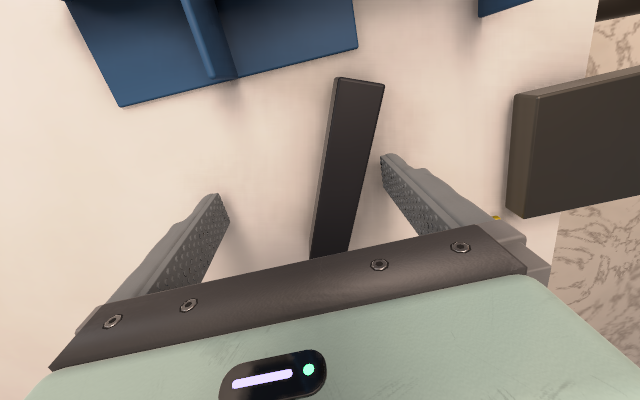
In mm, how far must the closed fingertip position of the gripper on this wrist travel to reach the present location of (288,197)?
28

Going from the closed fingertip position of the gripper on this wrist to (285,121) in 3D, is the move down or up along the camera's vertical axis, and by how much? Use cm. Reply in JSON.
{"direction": "up", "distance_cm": 4.8}

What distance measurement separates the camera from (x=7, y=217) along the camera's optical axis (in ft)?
0.678

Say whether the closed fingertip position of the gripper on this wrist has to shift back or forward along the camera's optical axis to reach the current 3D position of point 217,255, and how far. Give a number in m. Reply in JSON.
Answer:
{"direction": "forward", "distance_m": 0.045}

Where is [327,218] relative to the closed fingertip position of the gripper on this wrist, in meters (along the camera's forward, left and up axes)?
(0.002, -0.017, -0.020)

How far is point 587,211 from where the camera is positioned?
1.132 meters

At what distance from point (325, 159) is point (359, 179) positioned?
26 millimetres

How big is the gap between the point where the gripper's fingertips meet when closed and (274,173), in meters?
0.030

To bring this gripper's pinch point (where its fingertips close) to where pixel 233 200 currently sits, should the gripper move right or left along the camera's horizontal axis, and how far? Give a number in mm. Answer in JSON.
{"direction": "left", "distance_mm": 55}

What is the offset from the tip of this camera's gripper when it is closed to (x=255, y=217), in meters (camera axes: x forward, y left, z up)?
(0.031, 0.040, -0.021)

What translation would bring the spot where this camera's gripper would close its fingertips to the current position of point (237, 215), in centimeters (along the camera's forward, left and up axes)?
(3.0, 5.4, -1.9)

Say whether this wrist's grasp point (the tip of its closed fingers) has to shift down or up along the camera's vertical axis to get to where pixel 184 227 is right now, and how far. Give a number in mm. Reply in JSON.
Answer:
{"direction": "down", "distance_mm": 21}

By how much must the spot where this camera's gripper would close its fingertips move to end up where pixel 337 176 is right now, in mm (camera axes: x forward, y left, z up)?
(-10, -23, 8)

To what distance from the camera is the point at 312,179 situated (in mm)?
205

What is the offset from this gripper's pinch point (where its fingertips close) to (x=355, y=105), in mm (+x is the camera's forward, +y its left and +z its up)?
(-28, -33, 48)

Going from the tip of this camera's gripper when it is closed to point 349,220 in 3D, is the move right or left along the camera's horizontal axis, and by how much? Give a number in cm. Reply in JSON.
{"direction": "right", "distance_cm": 3.3}

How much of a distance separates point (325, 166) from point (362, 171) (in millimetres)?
24

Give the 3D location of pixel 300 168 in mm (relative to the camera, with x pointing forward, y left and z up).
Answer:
(201, 15, 24)

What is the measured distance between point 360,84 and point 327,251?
0.378ft

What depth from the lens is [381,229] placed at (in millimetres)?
226
